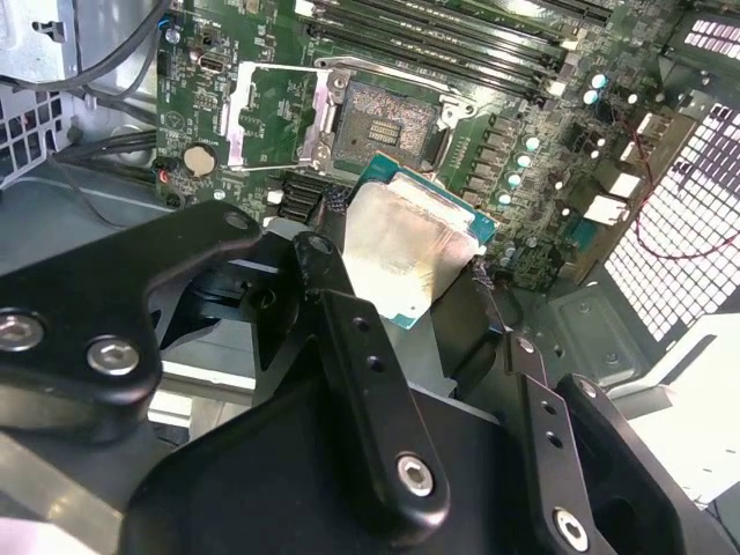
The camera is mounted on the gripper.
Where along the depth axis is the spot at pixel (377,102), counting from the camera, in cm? 28.0 centimeters
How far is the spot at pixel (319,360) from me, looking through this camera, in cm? 8.3 centimeters
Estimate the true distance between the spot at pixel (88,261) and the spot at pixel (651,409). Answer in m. 0.253 meters
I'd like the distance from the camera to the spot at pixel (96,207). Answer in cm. 30.2 centimeters
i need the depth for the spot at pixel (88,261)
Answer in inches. 2.9 inches
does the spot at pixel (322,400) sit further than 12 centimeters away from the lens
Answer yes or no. no
